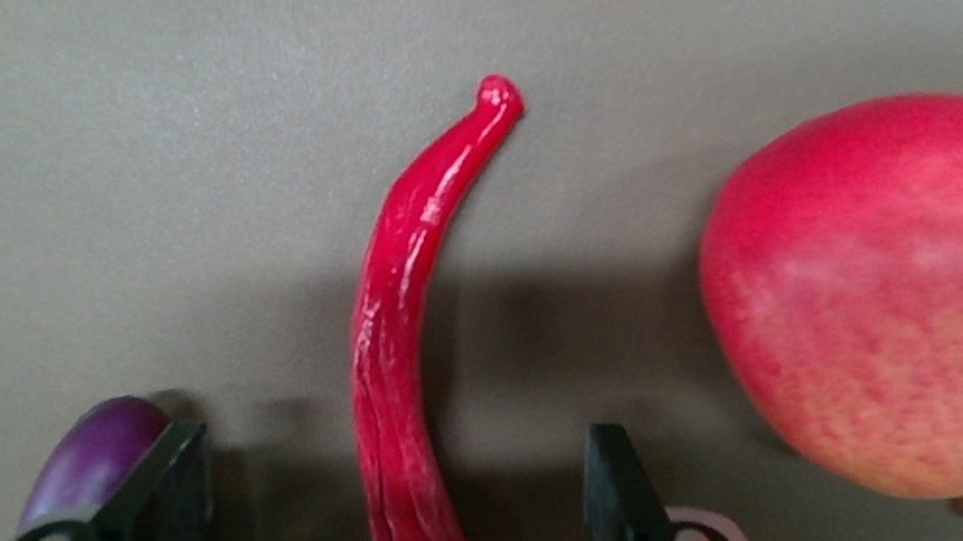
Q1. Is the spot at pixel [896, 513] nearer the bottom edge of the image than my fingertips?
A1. Yes.

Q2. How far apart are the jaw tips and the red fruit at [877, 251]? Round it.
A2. I'd put it at 0.10 metres.

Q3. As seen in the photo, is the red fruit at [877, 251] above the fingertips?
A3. Yes.

